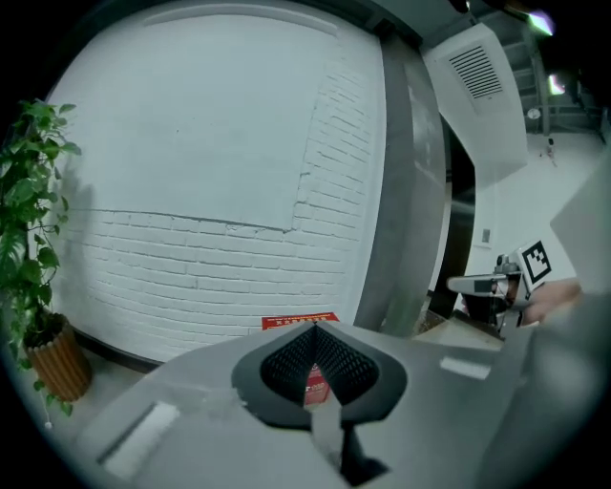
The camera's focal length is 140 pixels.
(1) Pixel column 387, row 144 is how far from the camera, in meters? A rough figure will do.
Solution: 0.66 meters
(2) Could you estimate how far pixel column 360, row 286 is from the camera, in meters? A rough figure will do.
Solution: 0.77 meters
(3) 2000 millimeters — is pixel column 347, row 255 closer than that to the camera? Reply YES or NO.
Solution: YES
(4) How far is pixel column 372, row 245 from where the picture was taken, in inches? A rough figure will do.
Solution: 29 inches
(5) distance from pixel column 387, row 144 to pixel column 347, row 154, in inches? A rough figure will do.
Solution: 11 inches
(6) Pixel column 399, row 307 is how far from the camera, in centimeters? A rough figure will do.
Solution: 62 centimeters
